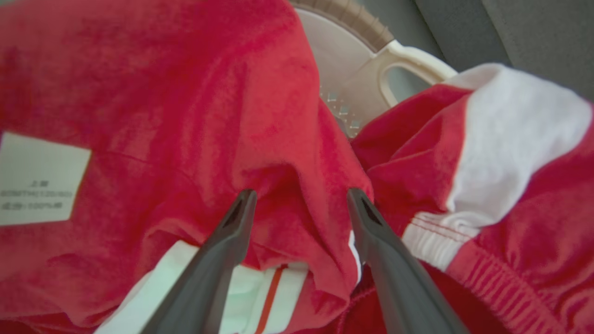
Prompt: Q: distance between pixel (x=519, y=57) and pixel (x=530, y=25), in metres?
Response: about 0.030 metres

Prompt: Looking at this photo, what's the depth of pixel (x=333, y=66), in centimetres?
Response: about 13.7 centimetres

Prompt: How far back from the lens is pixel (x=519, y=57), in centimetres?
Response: about 22.2 centimetres

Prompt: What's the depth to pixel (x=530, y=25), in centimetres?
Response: about 20.3 centimetres

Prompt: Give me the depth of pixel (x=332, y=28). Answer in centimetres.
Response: about 12.1 centimetres

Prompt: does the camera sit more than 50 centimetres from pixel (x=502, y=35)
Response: no

